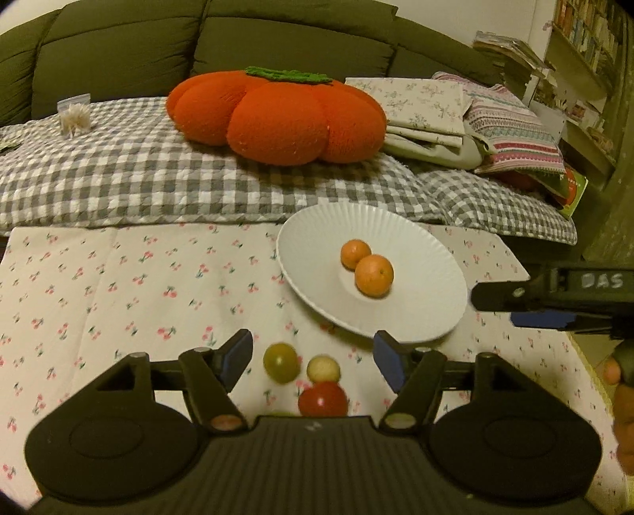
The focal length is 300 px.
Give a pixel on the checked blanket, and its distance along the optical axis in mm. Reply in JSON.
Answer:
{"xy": [119, 178], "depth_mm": 309}

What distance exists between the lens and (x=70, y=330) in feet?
0.671

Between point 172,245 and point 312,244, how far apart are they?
0.163 metres

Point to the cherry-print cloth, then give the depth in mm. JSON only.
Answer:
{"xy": [119, 285], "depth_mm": 257}

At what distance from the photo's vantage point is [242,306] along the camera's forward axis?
0.273 metres

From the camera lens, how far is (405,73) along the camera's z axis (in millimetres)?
758

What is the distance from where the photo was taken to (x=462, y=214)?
0.467m

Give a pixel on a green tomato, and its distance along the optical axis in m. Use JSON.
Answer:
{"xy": [281, 361], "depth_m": 0.218}

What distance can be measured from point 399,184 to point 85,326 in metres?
0.469

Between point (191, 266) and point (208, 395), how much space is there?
24.7 cm

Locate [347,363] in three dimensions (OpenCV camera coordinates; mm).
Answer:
(30, 85, 250)

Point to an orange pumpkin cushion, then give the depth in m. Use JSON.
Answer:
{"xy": [277, 115], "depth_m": 0.322}

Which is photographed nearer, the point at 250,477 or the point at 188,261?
the point at 250,477

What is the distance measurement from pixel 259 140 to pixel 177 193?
12.0cm

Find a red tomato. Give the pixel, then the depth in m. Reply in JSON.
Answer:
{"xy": [323, 399], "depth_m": 0.194}

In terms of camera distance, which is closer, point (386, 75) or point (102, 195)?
point (102, 195)

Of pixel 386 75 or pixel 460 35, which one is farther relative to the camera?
pixel 460 35

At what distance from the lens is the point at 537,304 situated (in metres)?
0.126

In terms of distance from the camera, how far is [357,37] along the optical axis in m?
0.675

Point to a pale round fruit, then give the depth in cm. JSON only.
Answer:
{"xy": [323, 369], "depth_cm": 22.2}

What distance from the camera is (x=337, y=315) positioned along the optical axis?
247 mm

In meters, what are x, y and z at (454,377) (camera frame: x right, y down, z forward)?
(0.046, 0.036, 0.084)

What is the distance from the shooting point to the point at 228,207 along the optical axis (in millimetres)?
349
